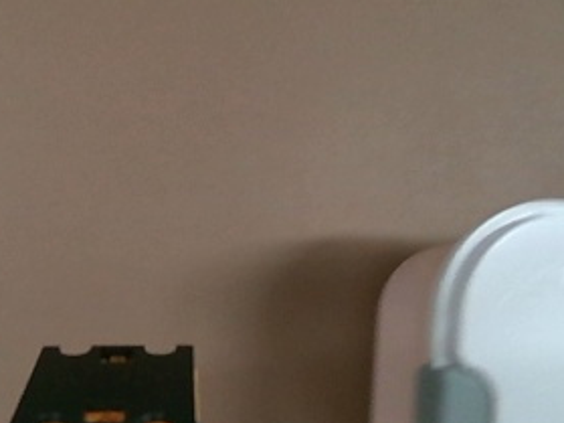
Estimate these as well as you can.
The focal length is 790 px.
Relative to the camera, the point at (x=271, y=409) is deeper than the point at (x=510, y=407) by 12.4 cm.
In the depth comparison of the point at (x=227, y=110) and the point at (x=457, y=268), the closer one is the point at (x=457, y=268).
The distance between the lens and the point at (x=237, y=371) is 52.3 cm.
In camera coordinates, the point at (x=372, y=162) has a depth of 55.5 cm.
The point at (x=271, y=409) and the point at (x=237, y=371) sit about 3.5 cm from each other.
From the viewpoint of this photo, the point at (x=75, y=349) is 49.5 cm away.
